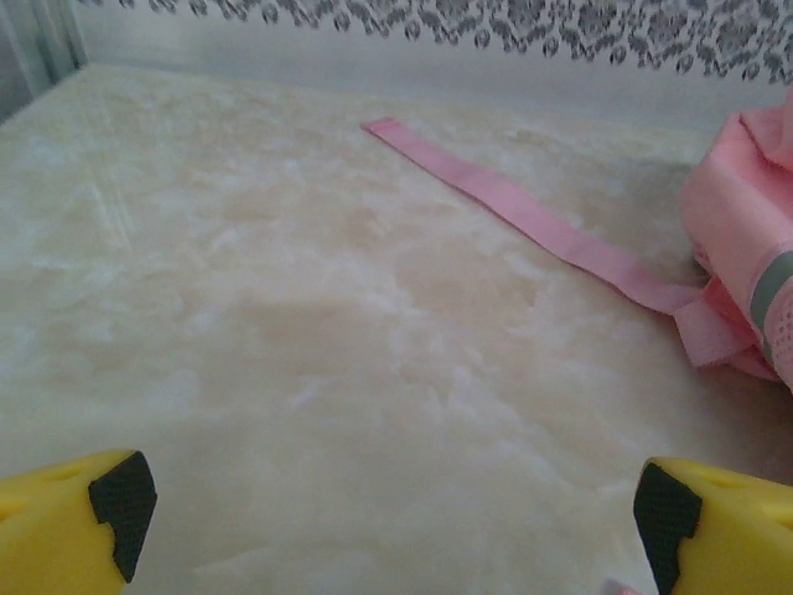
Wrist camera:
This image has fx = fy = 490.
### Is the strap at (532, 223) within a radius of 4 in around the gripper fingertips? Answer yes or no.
no

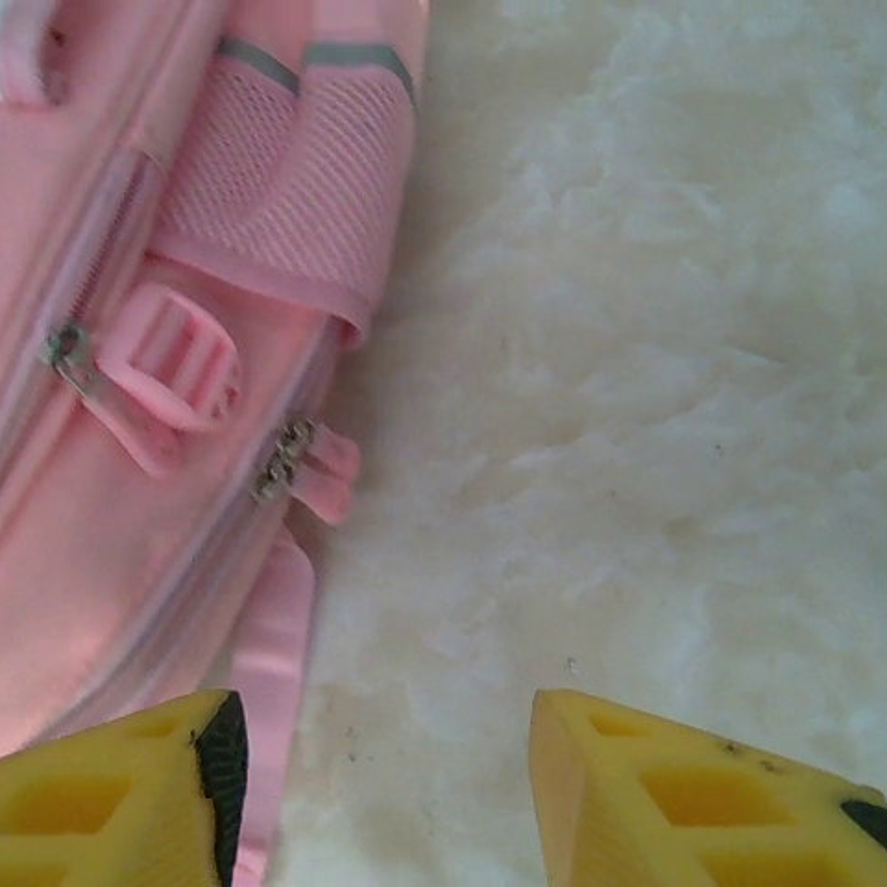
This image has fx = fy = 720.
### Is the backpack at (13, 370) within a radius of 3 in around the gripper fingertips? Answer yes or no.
no

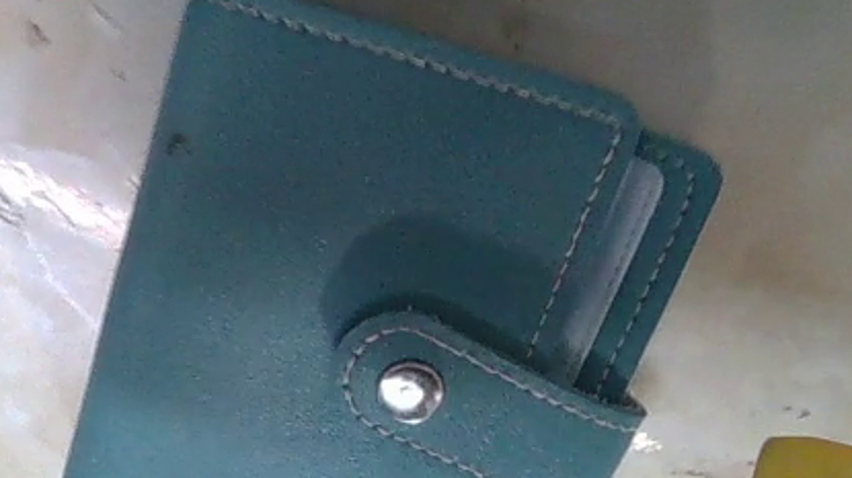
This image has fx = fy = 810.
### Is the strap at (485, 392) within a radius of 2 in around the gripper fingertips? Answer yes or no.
yes

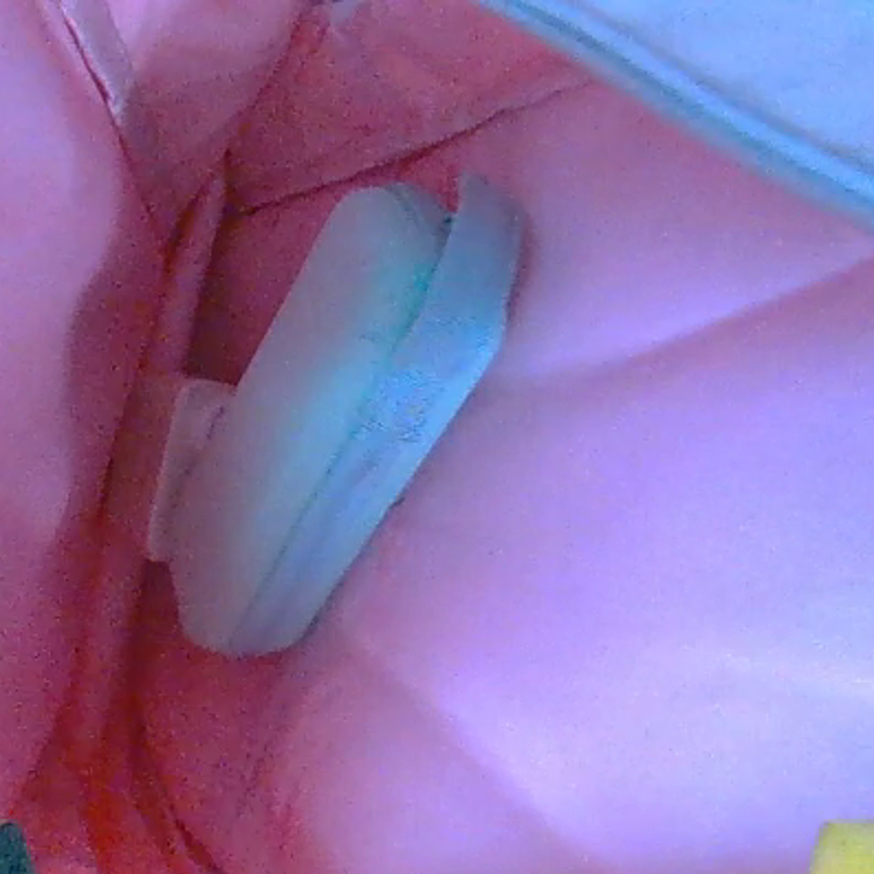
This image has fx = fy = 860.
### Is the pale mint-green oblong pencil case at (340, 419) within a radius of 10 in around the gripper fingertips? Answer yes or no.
yes

